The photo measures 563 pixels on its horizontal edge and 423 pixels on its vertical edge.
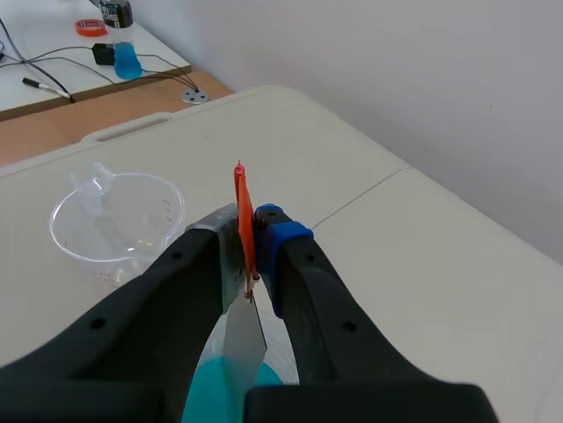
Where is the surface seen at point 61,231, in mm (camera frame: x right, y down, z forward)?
(-166, 16, 250)

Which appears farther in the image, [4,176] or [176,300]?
[4,176]

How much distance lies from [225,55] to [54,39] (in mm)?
541

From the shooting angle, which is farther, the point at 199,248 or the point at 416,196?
the point at 416,196

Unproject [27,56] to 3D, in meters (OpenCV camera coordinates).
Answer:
(-0.704, -0.414, 0.922)

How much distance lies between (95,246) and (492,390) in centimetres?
36.4

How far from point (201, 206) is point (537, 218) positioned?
50.7 centimetres

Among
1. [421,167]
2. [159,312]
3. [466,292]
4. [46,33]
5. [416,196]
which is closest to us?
[159,312]

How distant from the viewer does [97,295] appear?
301 mm

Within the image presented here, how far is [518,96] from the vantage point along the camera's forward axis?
1.559ft

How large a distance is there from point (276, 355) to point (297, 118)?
0.364 metres

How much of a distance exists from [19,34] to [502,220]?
1.329 m

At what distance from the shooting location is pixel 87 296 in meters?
0.299

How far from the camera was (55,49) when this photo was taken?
3.167 feet

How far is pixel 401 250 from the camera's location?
1.255 ft

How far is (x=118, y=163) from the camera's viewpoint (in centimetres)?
40.9

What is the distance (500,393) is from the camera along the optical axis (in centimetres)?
29.2

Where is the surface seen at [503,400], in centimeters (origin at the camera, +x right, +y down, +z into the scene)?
(18.4, 16.2, 28.8)

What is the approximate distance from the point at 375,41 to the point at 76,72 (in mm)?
781

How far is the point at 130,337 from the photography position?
64mm

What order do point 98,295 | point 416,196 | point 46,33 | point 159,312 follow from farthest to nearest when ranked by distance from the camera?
point 46,33, point 416,196, point 98,295, point 159,312

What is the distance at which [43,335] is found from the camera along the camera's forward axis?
10.76 inches

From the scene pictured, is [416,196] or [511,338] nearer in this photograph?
[511,338]
